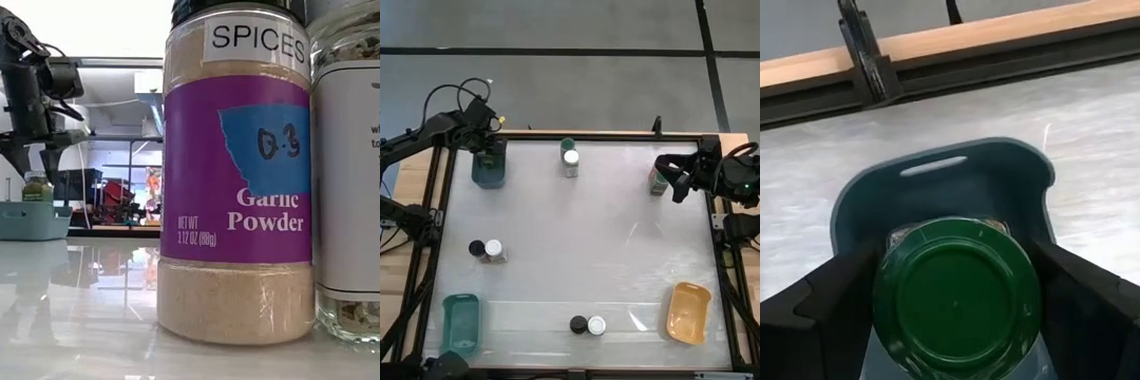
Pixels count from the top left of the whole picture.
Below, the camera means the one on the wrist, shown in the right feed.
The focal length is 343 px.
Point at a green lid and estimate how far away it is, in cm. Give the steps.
Position in the image: (890, 263)
Edge pixels: (873, 298), (1040, 298)
Apparent size = 1040 - 873 = 167 px
True size ≈ 4.1 cm
Depth = focal length × true size / apparent size = 343 × 4.1 / 167 = 8.4 cm
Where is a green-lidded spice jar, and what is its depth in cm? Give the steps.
Position in the image: (955, 301)
Edge pixels: (872, 298), (1041, 298)
Apparent size = 1041 - 872 = 169 px
True size ≈ 4.1 cm
Depth = focal length × true size / apparent size = 343 × 4.1 / 169 = 8.3 cm
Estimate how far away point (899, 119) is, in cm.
21.6
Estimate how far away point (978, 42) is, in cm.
20.6
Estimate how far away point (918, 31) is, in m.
0.221
